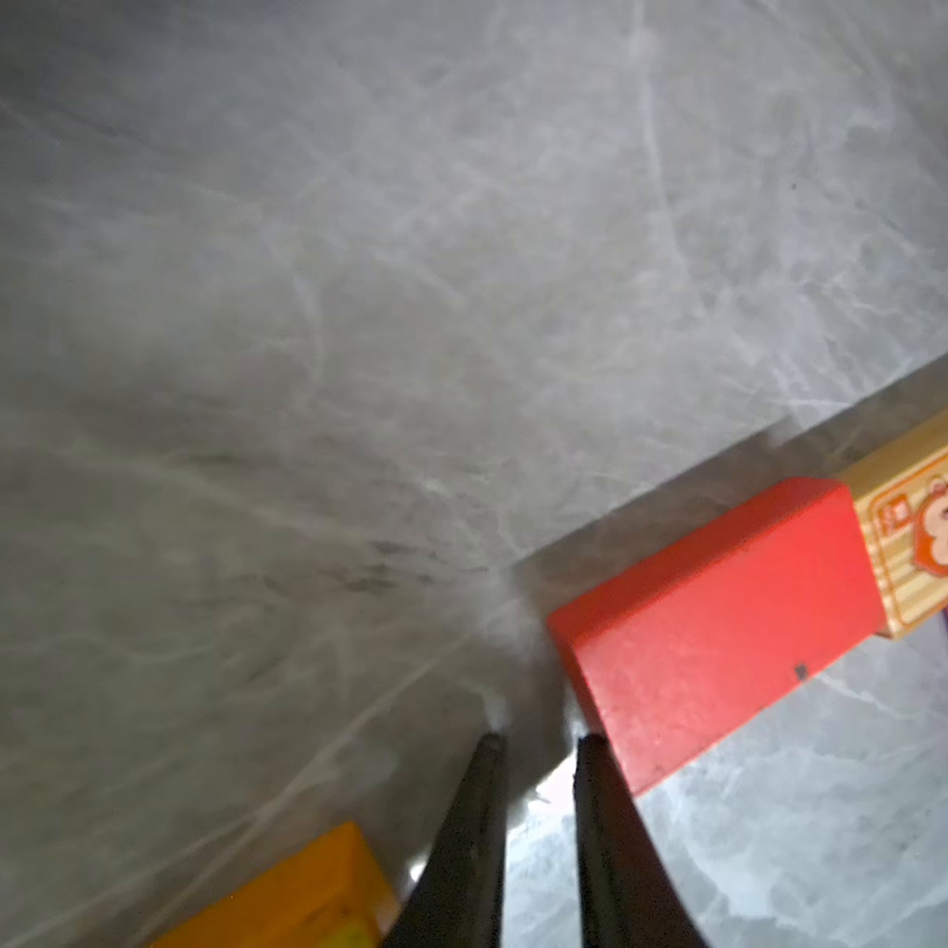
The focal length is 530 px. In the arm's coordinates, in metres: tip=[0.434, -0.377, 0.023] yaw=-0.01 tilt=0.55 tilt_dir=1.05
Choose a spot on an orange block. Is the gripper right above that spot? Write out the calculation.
Orange block: at (323, 900)
Where the gripper would land: (530, 753)
Gap right in the image: about -0.036 m
Gap up in the image: about -0.008 m
Image right, in the arm's axes = (cos(yaw), sin(yaw)) = (cos(-0.01), sin(-0.01)) = (1.000, -0.010)
Image up, in the arm's axes = (-sin(yaw), cos(yaw)) = (0.010, 1.000)
Move = gap right * image right + gap up * image up = -0.036 * (1.000, -0.010) + (-0.008) * (0.010, 1.000) = (-0.036, -0.008) m
Target = tip + move = (0.434, -0.377) + (-0.036, -0.008) = (0.398, -0.385) m
Distance to move = sqrt((-0.036)^2 + (-0.008)^2) = 0.037 m
Lined up (within 0.02 m)? 0.037 >= 0.02, so no
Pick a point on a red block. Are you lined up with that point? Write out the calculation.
Red block: at (686, 643)
Where the gripper would land: (530, 753)
Gap right in the image: about 0.024 m
Gap up in the image: about 0.022 m
Image right, in the arm's axes = (cos(yaw), sin(yaw)) = (cos(-0.01), sin(-0.01)) = (1.000, -0.010)
Image up, in the arm's axes = (-sin(yaw), cos(yaw)) = (0.010, 1.000)
Move = gap right * image right + gap up * image up = 0.024 * (1.000, -0.010) + 0.022 * (0.010, 1.000) = (0.024, 0.022) m
Target = tip + move = (0.434, -0.377) + (0.024, 0.022) = (0.458, -0.355) m
Distance to move = sqrt(0.024^2 + 0.022^2) = 0.033 m
Lined up (within 0.02 m)? 0.033 >= 0.02, so no
